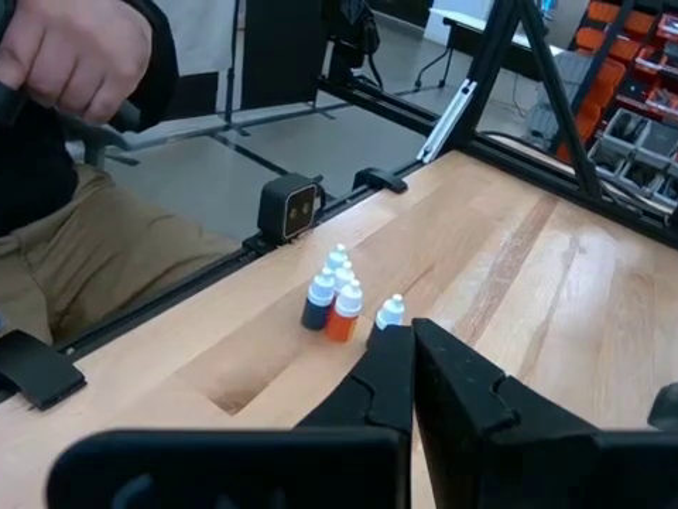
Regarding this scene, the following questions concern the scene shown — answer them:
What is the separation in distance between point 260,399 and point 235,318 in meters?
0.069

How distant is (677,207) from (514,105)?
3.033 m

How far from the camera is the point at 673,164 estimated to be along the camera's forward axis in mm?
1933

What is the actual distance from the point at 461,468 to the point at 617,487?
0.036m

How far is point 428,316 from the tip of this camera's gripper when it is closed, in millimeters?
274

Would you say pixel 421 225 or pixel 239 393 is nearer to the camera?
pixel 239 393

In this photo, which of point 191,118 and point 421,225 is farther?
point 191,118

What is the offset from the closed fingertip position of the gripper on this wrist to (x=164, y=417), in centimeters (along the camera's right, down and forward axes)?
(-11.1, 6.9, 14.5)

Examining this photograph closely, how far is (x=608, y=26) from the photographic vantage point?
84.30 inches

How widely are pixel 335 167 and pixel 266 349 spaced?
7.421 ft

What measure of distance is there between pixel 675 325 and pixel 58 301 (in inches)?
29.03

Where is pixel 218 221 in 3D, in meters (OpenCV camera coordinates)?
(-0.474, -0.131, 1.844)

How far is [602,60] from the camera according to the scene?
216.0 cm

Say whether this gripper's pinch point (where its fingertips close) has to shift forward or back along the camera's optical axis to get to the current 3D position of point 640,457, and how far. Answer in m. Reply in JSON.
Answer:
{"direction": "back", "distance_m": 0.074}

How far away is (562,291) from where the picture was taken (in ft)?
1.481

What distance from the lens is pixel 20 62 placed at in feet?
1.050

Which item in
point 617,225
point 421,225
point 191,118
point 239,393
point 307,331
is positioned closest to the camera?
point 239,393

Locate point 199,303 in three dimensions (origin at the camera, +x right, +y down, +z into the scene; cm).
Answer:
(-9.8, 3.4, 33.1)

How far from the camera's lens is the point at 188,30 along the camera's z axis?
88.47 inches

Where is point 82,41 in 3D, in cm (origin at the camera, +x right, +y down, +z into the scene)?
(-17.9, -14.8, 33.0)

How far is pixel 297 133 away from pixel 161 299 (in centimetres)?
257.5

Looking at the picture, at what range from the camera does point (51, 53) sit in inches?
12.83

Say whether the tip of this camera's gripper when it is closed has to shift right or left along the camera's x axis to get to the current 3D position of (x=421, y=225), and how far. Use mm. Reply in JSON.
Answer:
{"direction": "right", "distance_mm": 74}

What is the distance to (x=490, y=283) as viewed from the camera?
17.19 inches

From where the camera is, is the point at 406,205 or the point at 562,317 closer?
the point at 562,317

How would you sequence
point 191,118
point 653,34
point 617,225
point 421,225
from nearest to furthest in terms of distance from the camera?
1. point 421,225
2. point 617,225
3. point 653,34
4. point 191,118

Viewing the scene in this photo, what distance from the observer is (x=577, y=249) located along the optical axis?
54.1 centimetres
